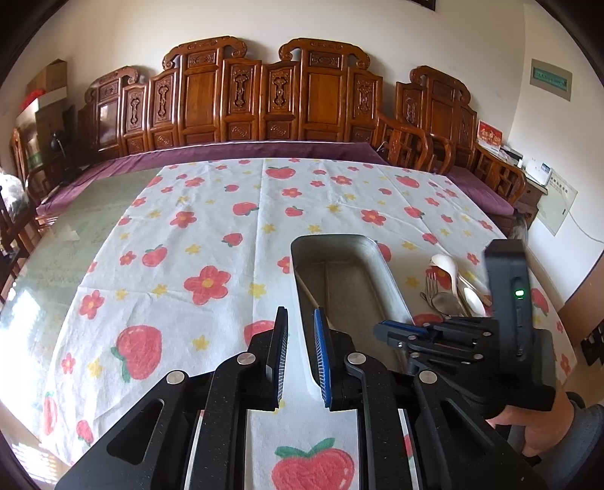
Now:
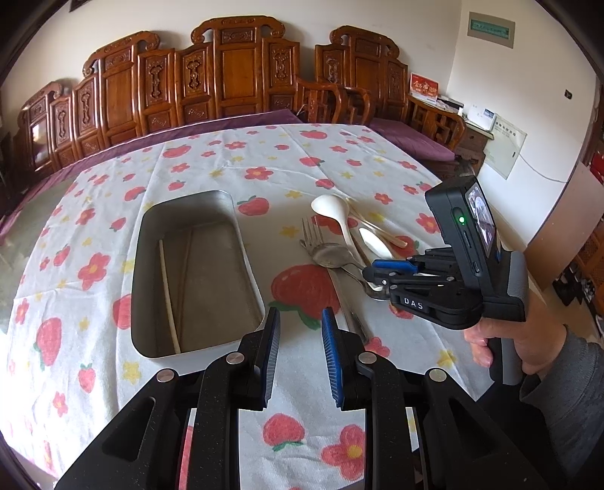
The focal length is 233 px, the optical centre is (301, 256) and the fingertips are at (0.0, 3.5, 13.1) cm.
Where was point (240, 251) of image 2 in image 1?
[377, 296]
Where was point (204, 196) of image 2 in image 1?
[348, 238]
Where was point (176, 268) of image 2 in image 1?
[321, 303]
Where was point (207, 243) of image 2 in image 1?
[345, 282]
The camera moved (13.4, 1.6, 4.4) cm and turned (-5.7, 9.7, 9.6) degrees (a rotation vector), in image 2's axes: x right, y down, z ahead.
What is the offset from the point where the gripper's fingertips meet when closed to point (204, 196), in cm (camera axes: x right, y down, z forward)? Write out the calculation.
Same point in image 1: (348, 238)
Lens distortion: too large to triangulate
Depth by eye ≈ 28.3 cm
Right of the camera ≈ -13.0 cm
Down from the camera ≈ -7.9 cm
From the fingertips = (right, down, depth) - fingertips = (-13.0, -7.9, 28.3) - (0.0, 3.5, 13.1) = (-13.0, -11.4, 15.2) cm
Between the fingers? no
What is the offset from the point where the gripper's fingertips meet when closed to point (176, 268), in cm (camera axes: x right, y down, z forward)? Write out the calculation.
Same point in image 1: (321, 303)
Lens distortion: too large to triangulate
Depth by eye ≈ 26.0 cm
Right of the camera ≈ -15.6 cm
Down from the camera ≈ 1.5 cm
From the fingertips = (right, down, depth) - fingertips = (-15.6, 1.5, 26.0) - (0.0, 3.5, 13.1) = (-15.6, -2.0, 12.9) cm
Between the fingers? no
